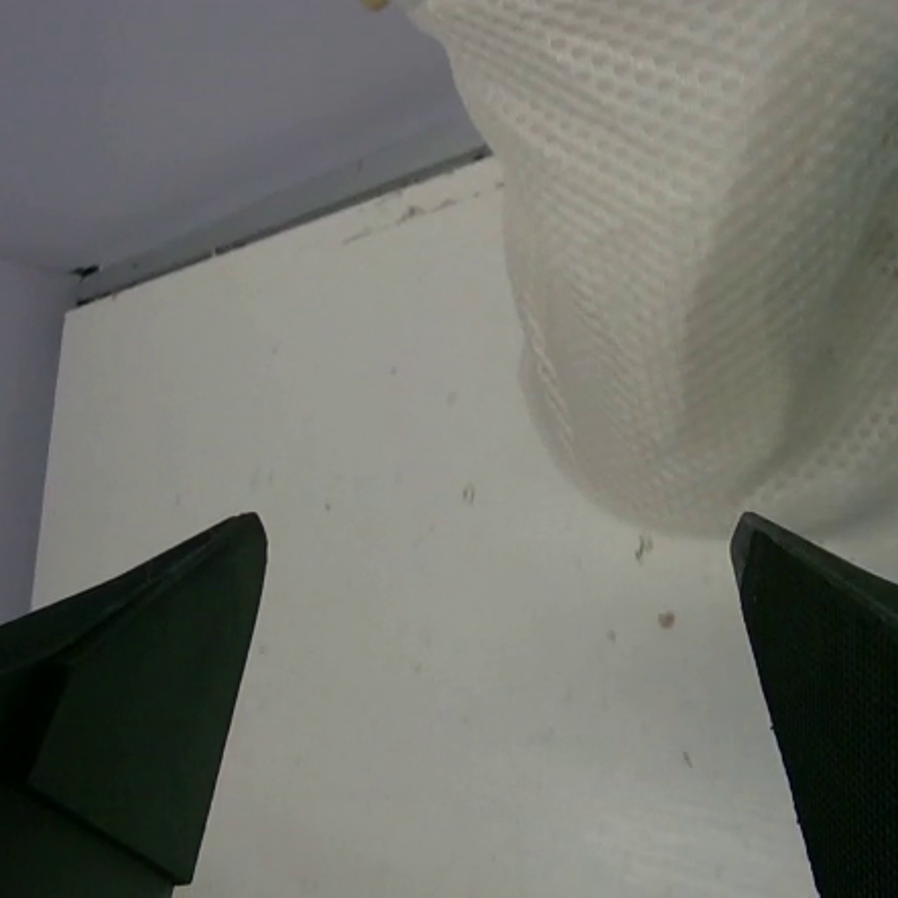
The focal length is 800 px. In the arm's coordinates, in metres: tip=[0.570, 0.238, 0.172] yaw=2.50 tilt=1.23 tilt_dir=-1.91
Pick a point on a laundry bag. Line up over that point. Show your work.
Laundry bag: pixel (760, 137)
Spot straight below the gripper: (797, 562)
Error right in the picture ≈ 0.044 m (measured parallel to the ground, though from here the point appears left of the landing spot)
Error up in the picture ≈ 0.080 m
Picture right, in the arm's axes = (cos(yaw), sin(yaw)) = (cos(2.50), sin(2.50)) = (-0.801, 0.598)
Picture up, in the arm's axes = (-sin(yaw), cos(yaw)) = (-0.598, -0.801)
Move = error right * picture right + error up * picture up = 0.044 * (-0.801, 0.598) + 0.080 * (-0.598, -0.801) = (-0.083, -0.038) m
Target = tip + move = (0.570, 0.238) + (-0.083, -0.038) = (0.487, 0.200) m
Length of the move = sqrt((-0.083)^2 + (-0.038)^2) = 0.091 m
Lined up before the move (within 0.02 m)? 0.091 >= 0.02, so no
